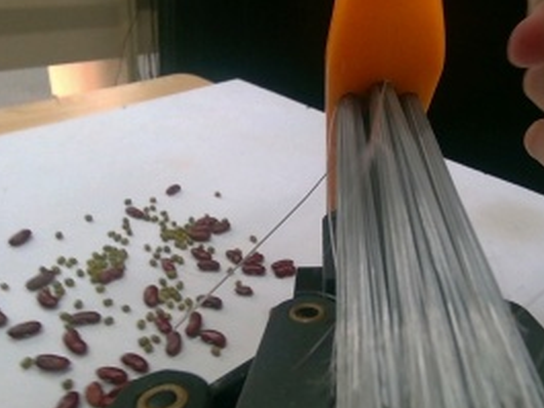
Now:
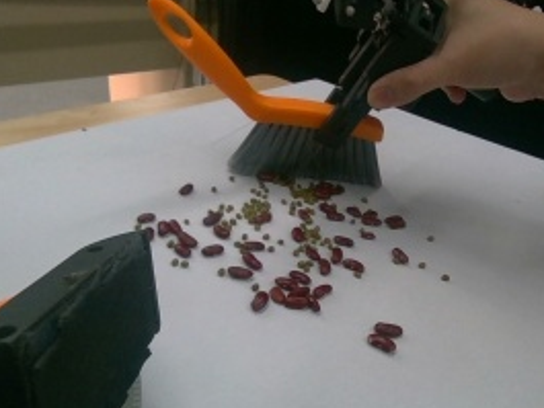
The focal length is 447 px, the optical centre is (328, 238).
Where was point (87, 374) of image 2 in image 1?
on the gripper
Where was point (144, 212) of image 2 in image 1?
out of view
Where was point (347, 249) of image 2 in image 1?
[213, 313]
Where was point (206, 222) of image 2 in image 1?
[31, 285]
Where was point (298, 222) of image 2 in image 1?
[158, 277]
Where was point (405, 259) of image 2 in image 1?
hidden
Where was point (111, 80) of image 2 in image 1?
[52, 72]
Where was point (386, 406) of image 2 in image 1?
out of view
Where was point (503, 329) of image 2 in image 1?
out of view
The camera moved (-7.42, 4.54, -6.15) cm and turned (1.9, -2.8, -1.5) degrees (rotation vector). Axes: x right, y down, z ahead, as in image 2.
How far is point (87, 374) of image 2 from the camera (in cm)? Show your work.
Match in image 1: it moves with the camera, so can't triangulate
Estimated depth ≈ 6.6 cm
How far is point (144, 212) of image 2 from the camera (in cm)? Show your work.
Match in image 1: out of view, so can't triangulate
Estimated depth ≈ 33.5 cm
